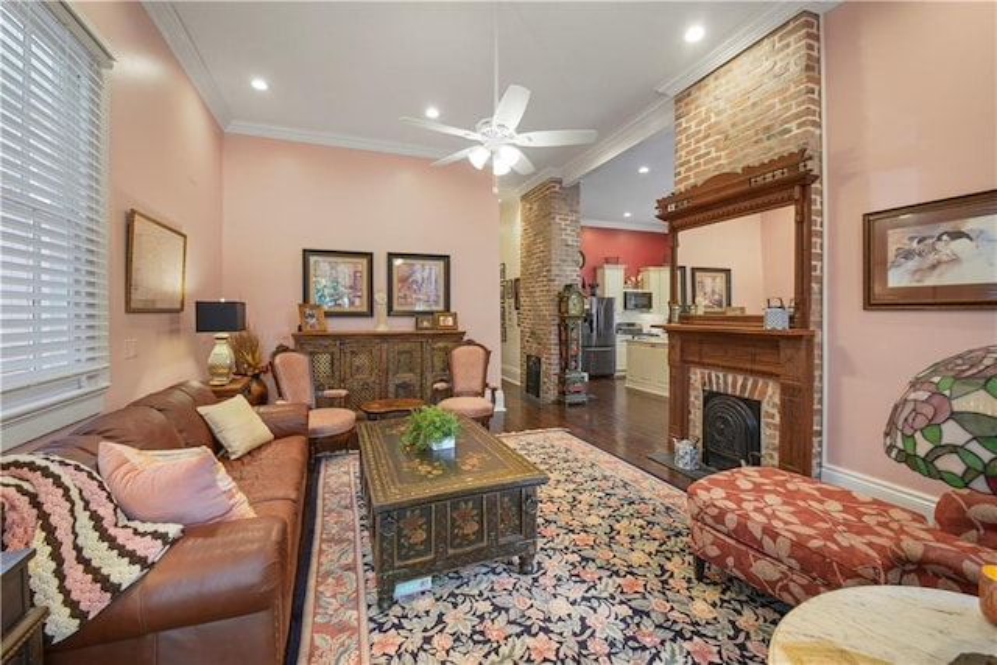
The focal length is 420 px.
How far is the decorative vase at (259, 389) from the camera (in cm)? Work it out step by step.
Opposite edges: (257, 374), (259, 405)
Actual span ≈ 31.3 cm
Apparent span = √((259 − 257)² + (405 − 374)²) = 31 px
Depth = focal length × actual span ÷ apparent span = 420 × 31.3 ÷ 31 = 424.1 cm
